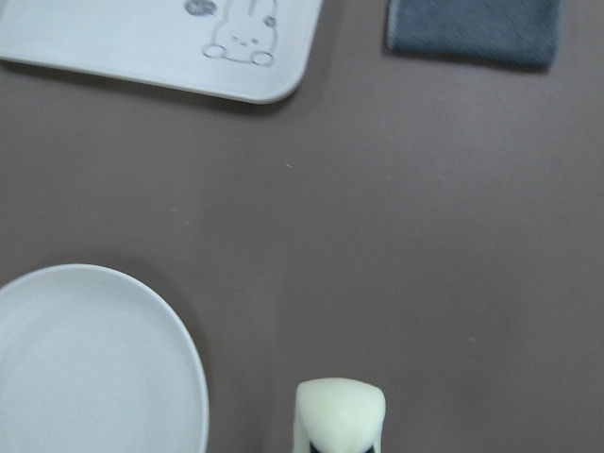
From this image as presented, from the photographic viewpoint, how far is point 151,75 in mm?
374

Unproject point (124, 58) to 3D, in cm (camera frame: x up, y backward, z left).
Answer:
(14.7, -38.3, 15.7)

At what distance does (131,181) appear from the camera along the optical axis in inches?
14.02

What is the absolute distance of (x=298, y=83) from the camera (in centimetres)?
35.3

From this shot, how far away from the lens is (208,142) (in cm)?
35.4

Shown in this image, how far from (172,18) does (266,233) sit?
0.708 feet

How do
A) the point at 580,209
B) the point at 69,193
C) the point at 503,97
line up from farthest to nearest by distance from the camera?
the point at 69,193 > the point at 503,97 > the point at 580,209

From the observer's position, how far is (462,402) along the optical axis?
0.931 ft

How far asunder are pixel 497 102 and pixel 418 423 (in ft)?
0.772

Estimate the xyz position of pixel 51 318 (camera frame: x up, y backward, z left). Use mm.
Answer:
(-69, -320, 185)

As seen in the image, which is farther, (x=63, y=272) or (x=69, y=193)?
(x=69, y=193)

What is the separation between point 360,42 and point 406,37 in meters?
0.036

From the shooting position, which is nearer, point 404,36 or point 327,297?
point 327,297

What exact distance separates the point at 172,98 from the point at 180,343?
202 mm

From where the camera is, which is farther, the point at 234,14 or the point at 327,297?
the point at 234,14

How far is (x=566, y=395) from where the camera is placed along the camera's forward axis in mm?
276

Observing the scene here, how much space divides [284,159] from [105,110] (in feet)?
0.547

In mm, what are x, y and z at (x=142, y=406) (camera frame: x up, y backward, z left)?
(-128, -307, 113)

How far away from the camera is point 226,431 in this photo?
29.8 centimetres

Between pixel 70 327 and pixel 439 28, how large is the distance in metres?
0.358

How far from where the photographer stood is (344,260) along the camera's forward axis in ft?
1.035

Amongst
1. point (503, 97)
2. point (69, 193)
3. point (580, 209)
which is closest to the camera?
point (580, 209)

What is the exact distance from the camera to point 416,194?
0.319m
